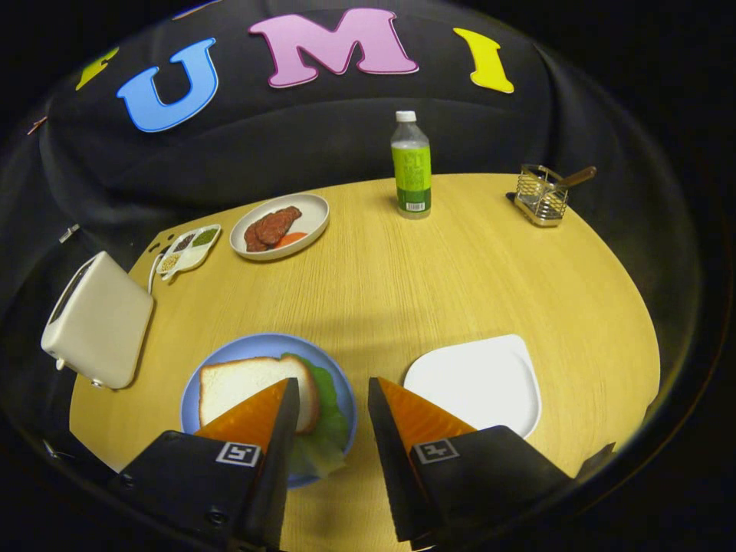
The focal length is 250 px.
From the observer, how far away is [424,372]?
0.231 metres

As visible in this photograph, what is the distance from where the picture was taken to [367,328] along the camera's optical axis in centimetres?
28.1

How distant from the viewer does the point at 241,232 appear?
459 millimetres

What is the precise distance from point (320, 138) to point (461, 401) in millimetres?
635

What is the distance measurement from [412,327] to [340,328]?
8.4 centimetres

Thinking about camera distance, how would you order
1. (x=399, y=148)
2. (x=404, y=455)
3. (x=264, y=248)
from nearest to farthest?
(x=404, y=455)
(x=399, y=148)
(x=264, y=248)

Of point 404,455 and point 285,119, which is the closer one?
point 404,455

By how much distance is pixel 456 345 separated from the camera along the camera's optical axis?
245mm

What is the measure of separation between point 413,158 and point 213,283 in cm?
40.3

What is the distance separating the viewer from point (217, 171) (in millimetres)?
532

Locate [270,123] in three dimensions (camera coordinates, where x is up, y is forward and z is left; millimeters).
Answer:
(423, 459, 214)

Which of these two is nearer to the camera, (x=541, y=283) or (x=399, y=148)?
(x=541, y=283)

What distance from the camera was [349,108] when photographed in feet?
1.506

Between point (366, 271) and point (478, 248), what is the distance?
173 millimetres

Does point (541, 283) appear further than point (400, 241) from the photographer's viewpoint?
No

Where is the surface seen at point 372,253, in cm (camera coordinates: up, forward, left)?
(3.9, 37.6, -0.7)

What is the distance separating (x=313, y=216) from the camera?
18.46 inches

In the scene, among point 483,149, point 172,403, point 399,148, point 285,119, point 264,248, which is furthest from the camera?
point 483,149

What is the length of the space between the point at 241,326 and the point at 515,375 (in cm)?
33.9

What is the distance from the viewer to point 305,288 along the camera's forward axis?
33.9 cm

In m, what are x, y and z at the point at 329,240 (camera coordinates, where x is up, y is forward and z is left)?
(0.069, 0.416, 0.064)

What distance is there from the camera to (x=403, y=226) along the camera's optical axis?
0.415 m

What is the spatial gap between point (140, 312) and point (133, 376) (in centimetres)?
13.1
